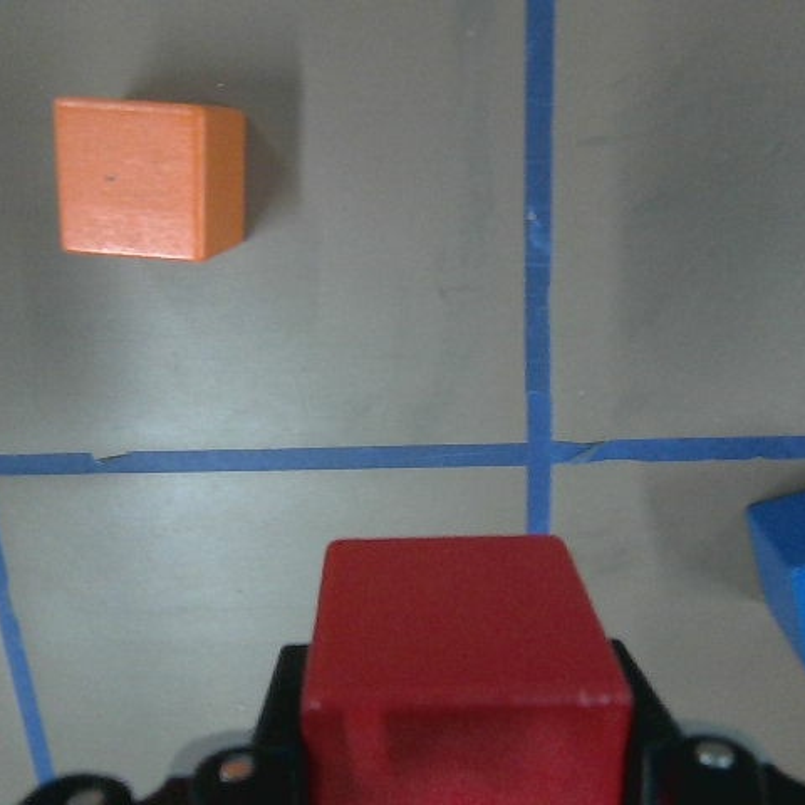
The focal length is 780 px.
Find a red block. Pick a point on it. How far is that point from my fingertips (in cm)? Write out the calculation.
Where the fingertips would meet: at (450, 685), depth ~ 16.0 cm
Red block: at (465, 683), depth ~ 11.8 cm
Forward = object depth - fingertip depth = 11.8 - 16.0 = -4.2 cm
Right of the fingertips ~ -0.1 cm
Down from the fingertips ~ -1.6 cm
Distance = sqrt(forward**2 + right**2 + down**2) = sqrt((-4.2)**2 + (-0.1)**2 + (-1.6)**2) = 4.5 cm
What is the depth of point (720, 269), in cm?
28.9
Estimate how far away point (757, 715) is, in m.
0.35
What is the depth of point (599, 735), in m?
0.12
